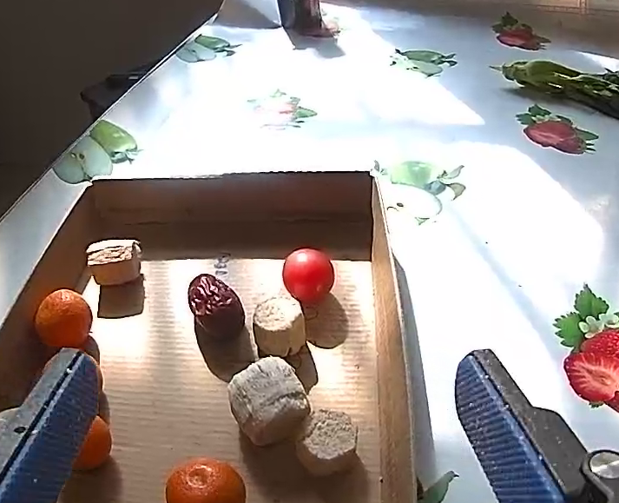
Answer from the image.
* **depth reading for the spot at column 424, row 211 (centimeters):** 37
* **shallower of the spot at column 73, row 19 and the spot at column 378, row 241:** spot at column 378, row 241
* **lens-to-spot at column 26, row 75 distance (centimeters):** 161
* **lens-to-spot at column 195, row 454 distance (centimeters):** 24
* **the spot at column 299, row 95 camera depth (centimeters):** 52
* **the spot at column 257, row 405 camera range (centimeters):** 23
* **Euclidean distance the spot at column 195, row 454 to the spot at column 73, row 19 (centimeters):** 162
